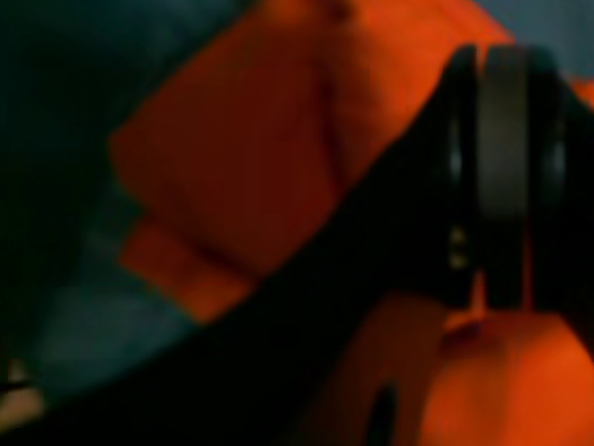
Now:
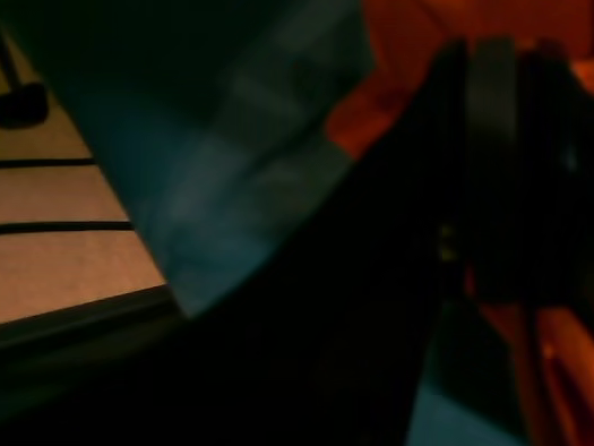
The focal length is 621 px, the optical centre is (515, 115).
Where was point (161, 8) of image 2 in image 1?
[26, 186]
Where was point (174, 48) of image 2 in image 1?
[38, 216]
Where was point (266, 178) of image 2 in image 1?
[117, 312]
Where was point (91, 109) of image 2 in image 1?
out of view
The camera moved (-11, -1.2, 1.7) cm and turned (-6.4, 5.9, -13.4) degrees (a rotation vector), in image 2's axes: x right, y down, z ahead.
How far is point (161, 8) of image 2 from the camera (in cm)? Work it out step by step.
In image 1: (26, 186)
Lens distortion: small
Without the rotation = (26, 186) rotated by (6.4, -5.9, 13.4) degrees = (-84, -14)
Shift in x = -84 − 161 = -245 px
Pixels from centre = -84 − 515 = -599 px
Depth = (focal length × move right − pixels from centre × move ahead) ÷ shift = (621 × (-11) − (-599) × 1.7) ÷ (-245) = (-6831 − (-1018.3)) ÷ (-245) = -5812.7 ÷ (-245) = 23.7 cm
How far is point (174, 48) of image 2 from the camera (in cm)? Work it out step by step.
In image 1: (38, 216)
Lens distortion: small
Without the rotation = (38, 216) rotated by (6.4, -5.9, 13.4) degrees = (-75, 22)
Shift in x = -75 − 174 = -249 px
Pixels from centre = -75 − 515 = -590 px
Depth = (focal length × move right − pixels from centre × move ahead) ÷ shift = (621 × (-11) − (-590) × 1.7) ÷ (-249) = (-6831 − (-1003)) ÷ (-249) = -5828 ÷ (-249) = 23.4 cm
